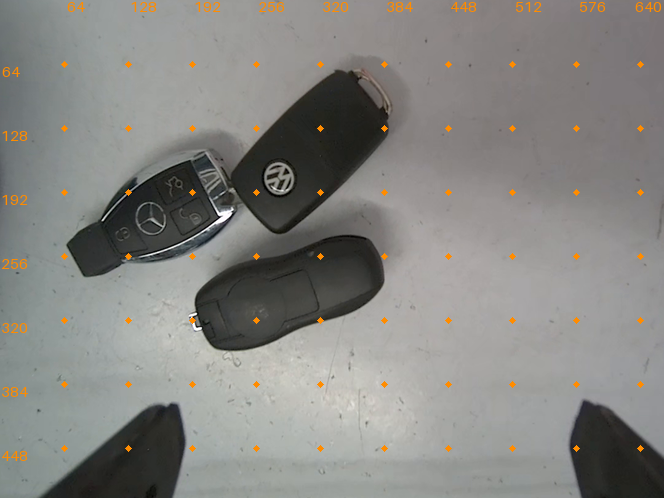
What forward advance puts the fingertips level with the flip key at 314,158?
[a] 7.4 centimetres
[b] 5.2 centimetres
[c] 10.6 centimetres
[c]
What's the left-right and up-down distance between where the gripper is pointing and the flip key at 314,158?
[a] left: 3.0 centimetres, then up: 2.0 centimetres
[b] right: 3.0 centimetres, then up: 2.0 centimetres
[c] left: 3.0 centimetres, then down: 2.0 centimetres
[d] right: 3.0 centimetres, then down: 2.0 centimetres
[a]
